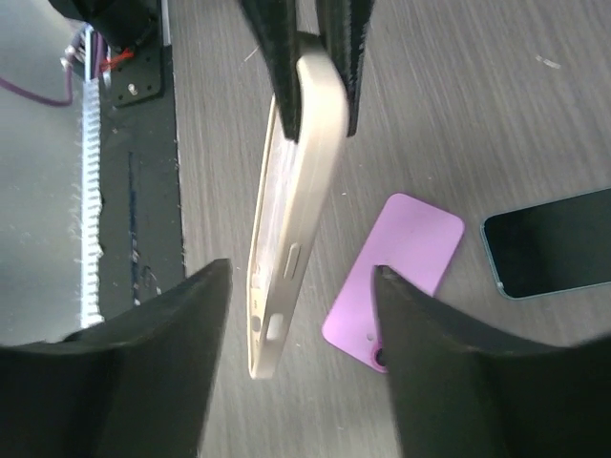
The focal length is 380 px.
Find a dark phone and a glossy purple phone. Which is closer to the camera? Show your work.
Dark phone: at (550, 247), depth ≈ 29.0 cm
Glossy purple phone: at (414, 236), depth ≈ 32.1 cm
Comparison: 29.0 < 32.1
Closer to the camera: dark phone
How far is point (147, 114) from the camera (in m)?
0.434
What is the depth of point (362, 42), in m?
0.111
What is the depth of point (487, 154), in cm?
32.5
